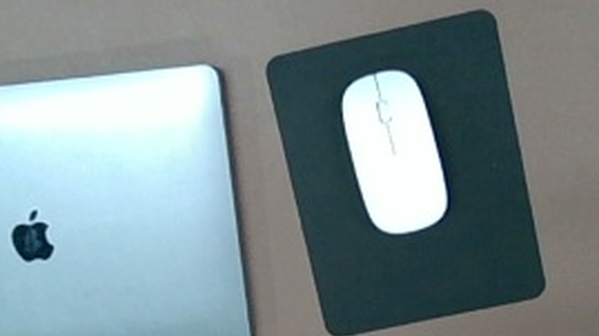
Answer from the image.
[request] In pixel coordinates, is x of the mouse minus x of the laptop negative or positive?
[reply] Positive
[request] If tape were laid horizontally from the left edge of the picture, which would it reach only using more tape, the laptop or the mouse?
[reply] The mouse
